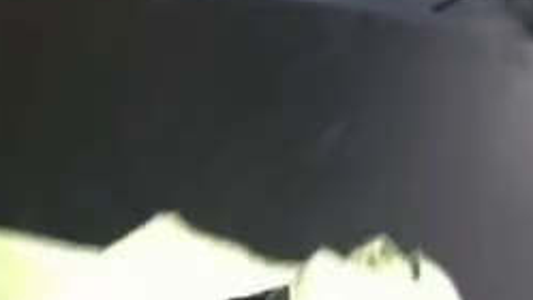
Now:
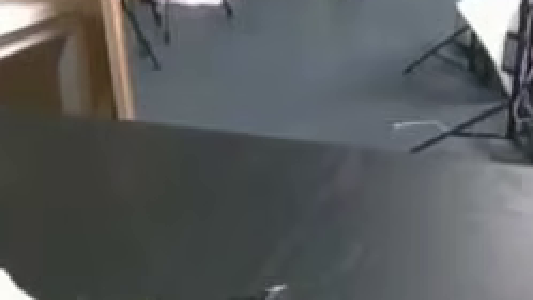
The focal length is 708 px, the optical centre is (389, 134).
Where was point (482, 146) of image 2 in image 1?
[509, 6]
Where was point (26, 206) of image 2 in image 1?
out of view
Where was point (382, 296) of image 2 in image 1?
[357, 183]
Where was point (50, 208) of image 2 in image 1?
[13, 65]
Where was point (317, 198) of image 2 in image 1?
[302, 66]
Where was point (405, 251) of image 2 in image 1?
[390, 132]
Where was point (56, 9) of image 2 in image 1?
out of view
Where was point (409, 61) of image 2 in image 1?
out of view
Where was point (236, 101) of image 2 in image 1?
out of view
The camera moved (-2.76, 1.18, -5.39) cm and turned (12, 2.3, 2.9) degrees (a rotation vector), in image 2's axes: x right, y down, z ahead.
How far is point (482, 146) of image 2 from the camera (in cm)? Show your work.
Same point in image 1: (509, 6)
Lens distortion: small
Corrected for the turn = (509, 6) rotated by (-12, -2.3, -2.9) degrees = (475, 151)
Shift in x = 475 − 482 = -7 px, too small to triangulate
Depth ≈ 268.2 cm
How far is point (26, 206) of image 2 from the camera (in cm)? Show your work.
Same point in image 1: out of view, so can't triangulate
Depth ≈ 55.2 cm
